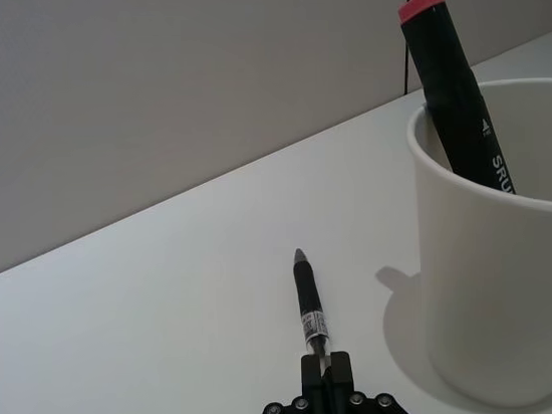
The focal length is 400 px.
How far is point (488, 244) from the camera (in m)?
0.112
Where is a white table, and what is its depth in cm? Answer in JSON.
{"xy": [138, 380], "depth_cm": 21.2}
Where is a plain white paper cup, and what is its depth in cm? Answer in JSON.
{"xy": [509, 298], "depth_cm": 12.2}
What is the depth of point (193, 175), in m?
0.353
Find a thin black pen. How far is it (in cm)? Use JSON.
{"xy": [309, 302], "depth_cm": 22.4}
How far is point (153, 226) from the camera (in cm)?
31.2
